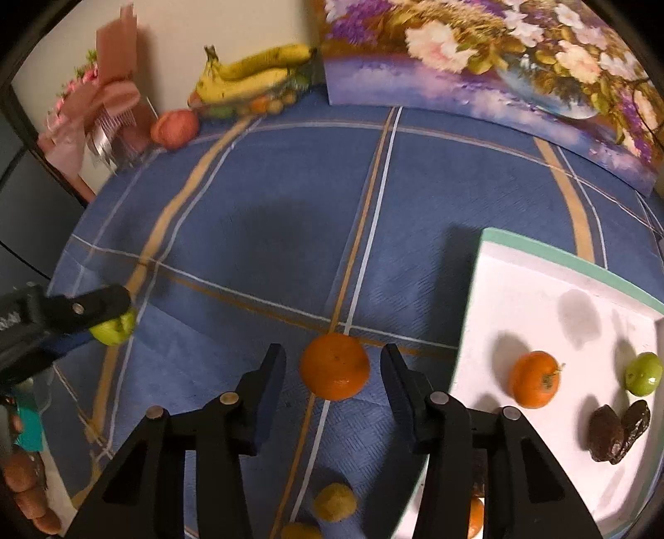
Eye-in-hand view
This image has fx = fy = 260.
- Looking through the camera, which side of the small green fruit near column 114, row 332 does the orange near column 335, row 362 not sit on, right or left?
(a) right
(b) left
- (b) left
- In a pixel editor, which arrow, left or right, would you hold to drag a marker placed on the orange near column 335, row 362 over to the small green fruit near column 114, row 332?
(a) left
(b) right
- (a) left
